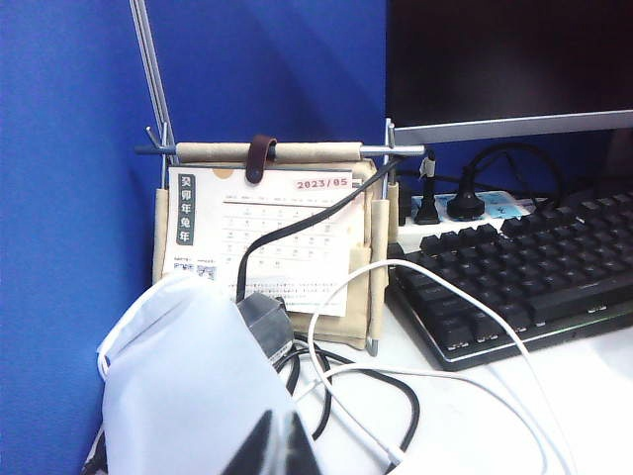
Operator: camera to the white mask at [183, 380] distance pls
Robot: 10.3 inches
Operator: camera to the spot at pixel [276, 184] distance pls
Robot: 14.0 inches
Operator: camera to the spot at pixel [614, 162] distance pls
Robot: 20.6 inches
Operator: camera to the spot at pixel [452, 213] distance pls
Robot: 19.0 inches
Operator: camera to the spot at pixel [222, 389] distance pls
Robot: 9.8 inches
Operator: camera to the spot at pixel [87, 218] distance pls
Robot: 12.7 inches
